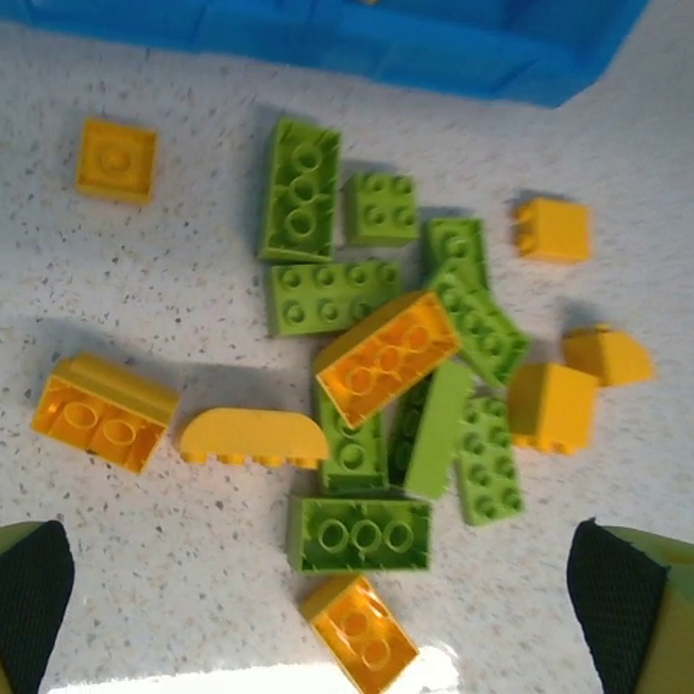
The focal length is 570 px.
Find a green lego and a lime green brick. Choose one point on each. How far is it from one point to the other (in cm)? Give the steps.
Green lego: pixel (380, 217), depth: about 27.1 cm
Lime green brick: pixel (422, 441), depth: about 25.4 cm
Offset in the image plane: about 10.6 cm
Depth offset = 27.1 - 25.4 = 1.7 cm
Distance = sqrt(offset in the image plane^2 + depth offset^2) = sqrt(10.6^2 + 1.7^2) = 10.7 cm
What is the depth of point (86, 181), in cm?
24.0
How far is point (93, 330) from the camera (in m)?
0.25
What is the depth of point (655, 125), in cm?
36.3
